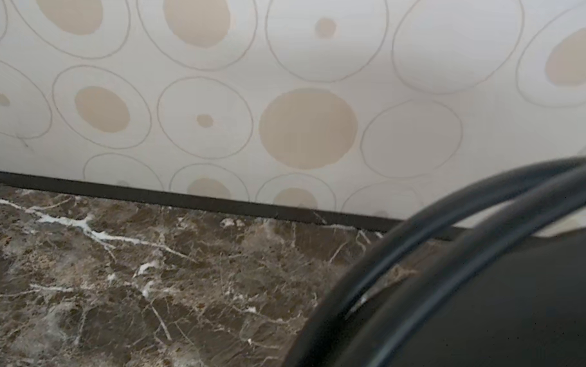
How far off is the spot at [44, 69] from whoever took this picture?
A: 75.8 cm
B: 43.4 cm
=> B
What's the range from the camera to the spot at [132, 25]?
A: 17.4 cm
B: 60.5 cm
C: 39.9 cm
D: 26.3 cm
=> C
How far away does the spot at [65, 214] sit from the point where this was shot?
A: 49.5 cm
B: 249.3 cm
C: 145.4 cm
D: 84.8 cm
=> A
farther from camera: the spot at [219, 235] than the spot at [261, 7]?
A: Yes
B: No
=> A
What's the camera's distance to the spot at [92, 226]?
A: 97.7 cm
B: 24.5 cm
C: 48.9 cm
=> C
Find the depth of the spot at [343, 231].
A: 23.7 cm
B: 52.2 cm
C: 35.2 cm
D: 77.4 cm
=> B
